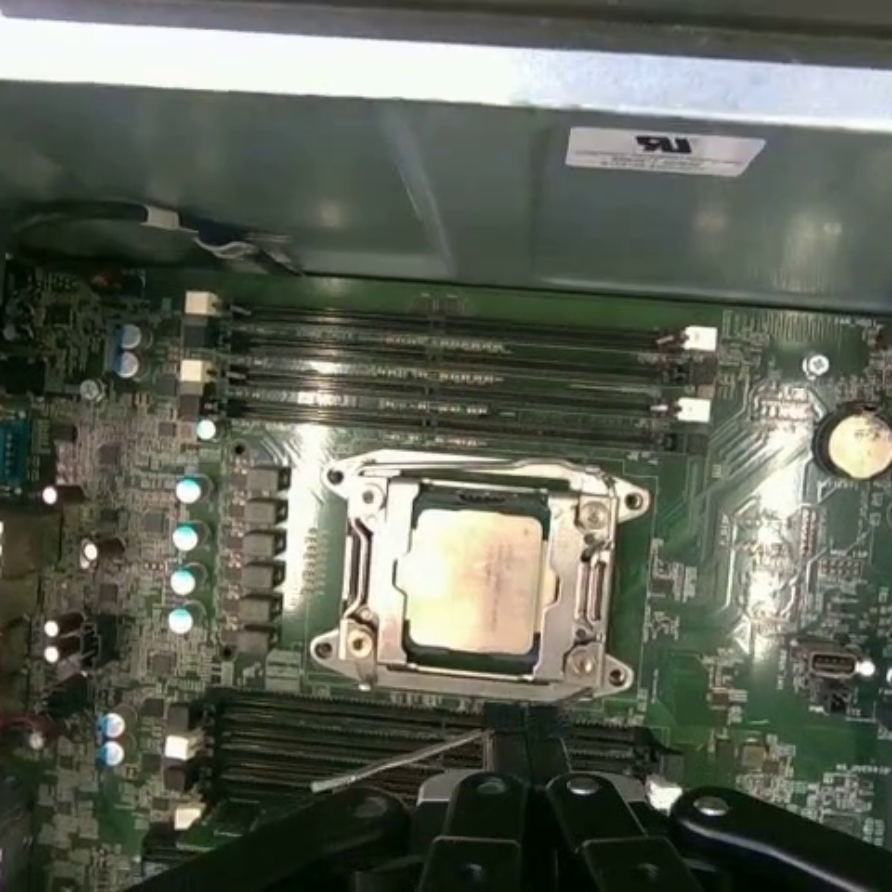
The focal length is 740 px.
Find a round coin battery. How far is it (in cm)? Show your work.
Position in the image: (853, 443)
Edges: (844, 479), (868, 406)
Size in the image = √((868 - 844)² + (479 - 406)²) = 77 px
True size ≈ 2.3 cm
Depth = focal length × true size / size in the image = 740 × 2.3 / 77 = 22.1 cm
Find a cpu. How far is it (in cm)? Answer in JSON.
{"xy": [472, 586], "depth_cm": 22.8}
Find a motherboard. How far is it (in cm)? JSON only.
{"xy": [762, 539], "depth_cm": 23.2}
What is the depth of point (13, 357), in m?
0.23
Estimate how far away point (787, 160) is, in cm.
11.9
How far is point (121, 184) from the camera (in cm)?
17.0
